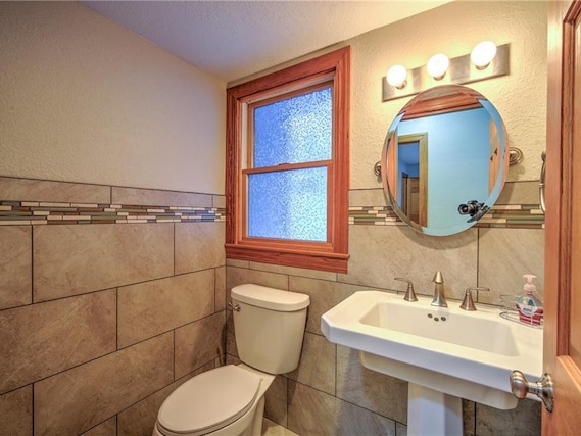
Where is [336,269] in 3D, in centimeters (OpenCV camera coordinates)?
(25, 28, 147)

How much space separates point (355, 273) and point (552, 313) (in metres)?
0.88

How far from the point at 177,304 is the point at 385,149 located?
56.1 inches

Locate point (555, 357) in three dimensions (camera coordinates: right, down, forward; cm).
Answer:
(52, 27, 54)

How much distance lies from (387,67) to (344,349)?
4.71 ft

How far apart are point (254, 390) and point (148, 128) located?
145cm

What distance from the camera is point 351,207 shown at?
4.70 ft

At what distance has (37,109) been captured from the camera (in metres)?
1.08

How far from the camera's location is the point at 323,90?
162 cm

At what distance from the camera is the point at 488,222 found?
1.12 meters

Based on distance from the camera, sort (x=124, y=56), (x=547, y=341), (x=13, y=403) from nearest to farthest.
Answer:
(x=547, y=341) → (x=13, y=403) → (x=124, y=56)

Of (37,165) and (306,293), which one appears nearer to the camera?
(37,165)

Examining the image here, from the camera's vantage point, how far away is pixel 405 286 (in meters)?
1.29

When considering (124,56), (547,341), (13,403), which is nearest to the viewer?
(547,341)

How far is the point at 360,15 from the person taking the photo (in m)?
1.27

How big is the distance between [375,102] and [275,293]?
3.78ft

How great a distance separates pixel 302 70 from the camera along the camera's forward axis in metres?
1.59

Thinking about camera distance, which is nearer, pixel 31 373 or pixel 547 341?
pixel 547 341

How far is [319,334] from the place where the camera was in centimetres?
152

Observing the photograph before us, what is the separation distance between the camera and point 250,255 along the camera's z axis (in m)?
1.78

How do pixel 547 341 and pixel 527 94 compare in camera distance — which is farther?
pixel 527 94

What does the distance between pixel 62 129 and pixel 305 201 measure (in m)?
1.23

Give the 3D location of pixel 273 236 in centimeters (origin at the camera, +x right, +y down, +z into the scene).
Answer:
(-12, 12, 183)
